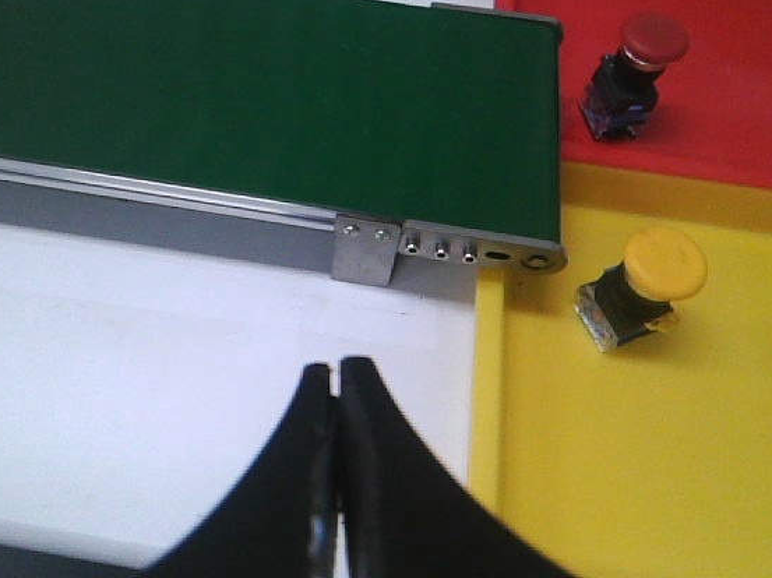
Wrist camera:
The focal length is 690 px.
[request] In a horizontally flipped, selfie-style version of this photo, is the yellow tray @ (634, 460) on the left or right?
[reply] left
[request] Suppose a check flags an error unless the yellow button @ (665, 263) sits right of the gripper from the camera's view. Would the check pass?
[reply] yes
